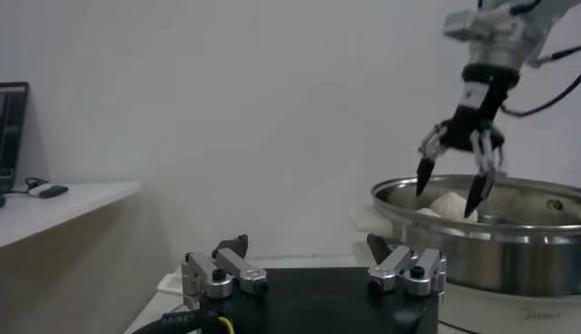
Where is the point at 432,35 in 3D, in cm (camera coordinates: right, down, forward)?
(30.9, -29.7, 65.7)

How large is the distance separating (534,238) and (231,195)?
1.921 ft

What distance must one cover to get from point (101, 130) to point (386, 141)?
67.9cm

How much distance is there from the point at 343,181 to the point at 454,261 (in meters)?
0.408

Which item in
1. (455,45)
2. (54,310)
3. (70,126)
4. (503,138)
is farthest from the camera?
(54,310)

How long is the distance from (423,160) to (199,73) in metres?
0.518

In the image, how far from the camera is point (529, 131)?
0.685 metres

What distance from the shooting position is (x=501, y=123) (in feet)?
2.243

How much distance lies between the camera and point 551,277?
285 millimetres

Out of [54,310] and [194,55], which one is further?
[54,310]

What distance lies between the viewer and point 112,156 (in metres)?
0.718

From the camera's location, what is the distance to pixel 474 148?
386mm

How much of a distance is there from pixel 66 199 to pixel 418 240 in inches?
24.14

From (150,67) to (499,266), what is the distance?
74.2cm

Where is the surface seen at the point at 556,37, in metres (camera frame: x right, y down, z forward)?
(0.575, -0.288, 0.646)

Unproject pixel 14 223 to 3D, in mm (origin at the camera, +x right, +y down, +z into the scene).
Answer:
(-396, 76, 419)

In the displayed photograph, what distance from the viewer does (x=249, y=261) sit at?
72.5 centimetres

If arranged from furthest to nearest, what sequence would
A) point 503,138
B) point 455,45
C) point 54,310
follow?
1. point 54,310
2. point 455,45
3. point 503,138

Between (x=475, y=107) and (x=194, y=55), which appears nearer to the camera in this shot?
(x=475, y=107)

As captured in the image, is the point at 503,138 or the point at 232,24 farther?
the point at 232,24

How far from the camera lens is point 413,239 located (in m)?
0.348

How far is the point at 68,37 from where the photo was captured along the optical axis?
67.8 centimetres

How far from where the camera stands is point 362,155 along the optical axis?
0.706m
